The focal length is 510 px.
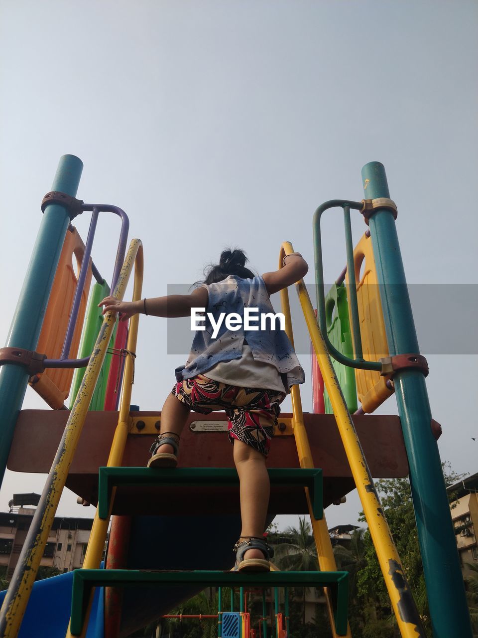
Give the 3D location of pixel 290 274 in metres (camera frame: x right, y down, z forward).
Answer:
(0.21, -0.18, 2.07)

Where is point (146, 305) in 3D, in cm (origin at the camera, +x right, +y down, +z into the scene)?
(-33, -5, 181)

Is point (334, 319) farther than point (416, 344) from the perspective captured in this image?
Yes

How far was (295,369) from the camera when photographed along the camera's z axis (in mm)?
1835

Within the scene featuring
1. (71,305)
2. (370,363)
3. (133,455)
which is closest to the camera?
(133,455)

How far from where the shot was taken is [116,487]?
5.59ft

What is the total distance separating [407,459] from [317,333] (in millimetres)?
648

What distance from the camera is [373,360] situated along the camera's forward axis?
2625mm

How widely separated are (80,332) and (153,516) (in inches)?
48.0

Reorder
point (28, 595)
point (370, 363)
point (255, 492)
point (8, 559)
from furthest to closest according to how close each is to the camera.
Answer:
point (8, 559), point (370, 363), point (255, 492), point (28, 595)

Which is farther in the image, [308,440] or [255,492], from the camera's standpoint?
[308,440]

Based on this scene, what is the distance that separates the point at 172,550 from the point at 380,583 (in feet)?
89.8

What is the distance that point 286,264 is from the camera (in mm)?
2156

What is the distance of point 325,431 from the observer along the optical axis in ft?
6.89

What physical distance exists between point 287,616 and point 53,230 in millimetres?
6351

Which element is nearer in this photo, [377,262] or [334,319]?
[377,262]

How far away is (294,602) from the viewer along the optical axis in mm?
33438

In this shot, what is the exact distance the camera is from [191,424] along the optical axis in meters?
2.06

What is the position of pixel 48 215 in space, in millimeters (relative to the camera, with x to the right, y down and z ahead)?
(-1053, -572, 2814)

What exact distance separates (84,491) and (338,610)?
4.06 feet

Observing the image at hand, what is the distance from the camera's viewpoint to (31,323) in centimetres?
241

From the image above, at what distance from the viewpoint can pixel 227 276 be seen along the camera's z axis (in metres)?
2.25

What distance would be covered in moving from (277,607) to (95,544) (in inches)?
296
